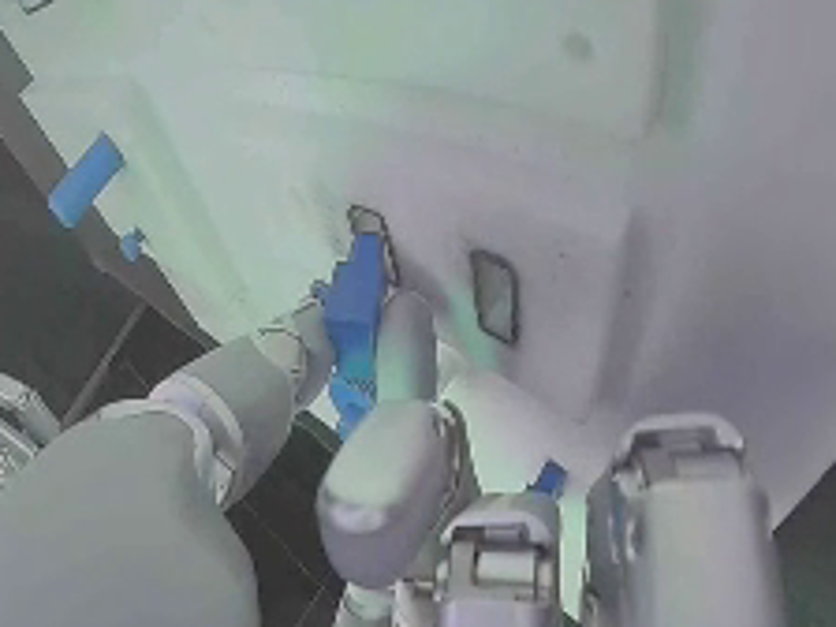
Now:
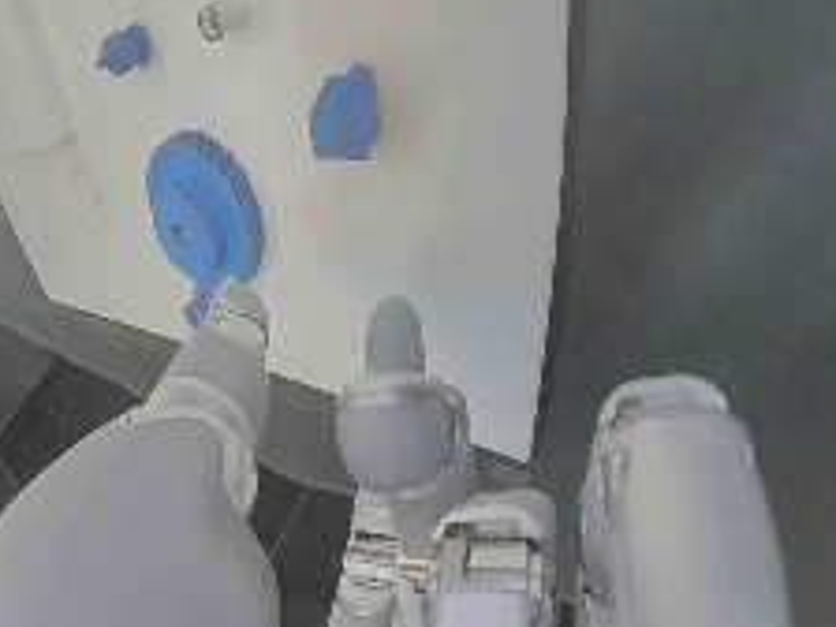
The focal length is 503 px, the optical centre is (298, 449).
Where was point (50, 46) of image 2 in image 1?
[220, 229]
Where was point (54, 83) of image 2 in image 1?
[226, 257]
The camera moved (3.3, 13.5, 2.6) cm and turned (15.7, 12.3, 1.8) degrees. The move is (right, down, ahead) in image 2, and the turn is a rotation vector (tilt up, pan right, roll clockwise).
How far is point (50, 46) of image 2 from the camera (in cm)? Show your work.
Same point in image 1: (220, 229)
Lens distortion: too large to triangulate
Estimated depth ≈ 19.2 cm
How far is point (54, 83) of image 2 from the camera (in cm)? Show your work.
Same point in image 1: (226, 257)
Lens distortion: too large to triangulate
Estimated depth ≈ 20.3 cm
